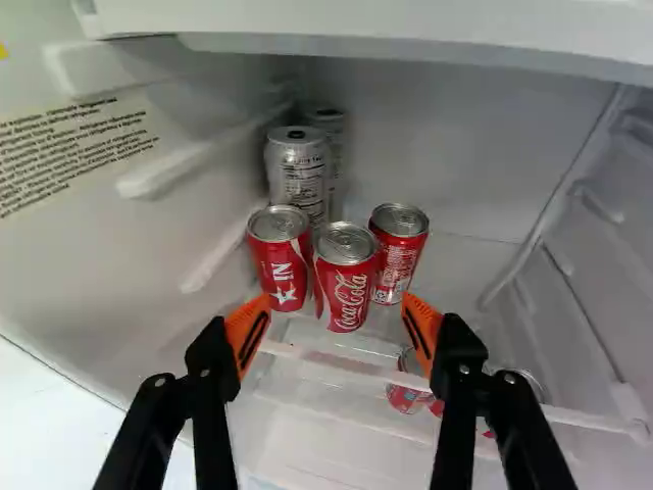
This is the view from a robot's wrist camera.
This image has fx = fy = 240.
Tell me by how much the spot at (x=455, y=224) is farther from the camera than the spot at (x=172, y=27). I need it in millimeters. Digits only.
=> 300
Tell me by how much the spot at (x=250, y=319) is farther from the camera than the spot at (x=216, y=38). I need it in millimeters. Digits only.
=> 51
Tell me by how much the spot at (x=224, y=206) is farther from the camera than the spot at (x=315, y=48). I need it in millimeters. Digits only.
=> 116
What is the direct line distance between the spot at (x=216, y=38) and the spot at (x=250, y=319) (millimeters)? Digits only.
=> 144
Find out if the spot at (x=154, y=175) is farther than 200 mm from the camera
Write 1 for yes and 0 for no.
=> 0
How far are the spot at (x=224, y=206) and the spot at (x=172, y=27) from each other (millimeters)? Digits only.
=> 137
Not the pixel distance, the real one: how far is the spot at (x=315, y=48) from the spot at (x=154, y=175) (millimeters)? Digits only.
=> 113
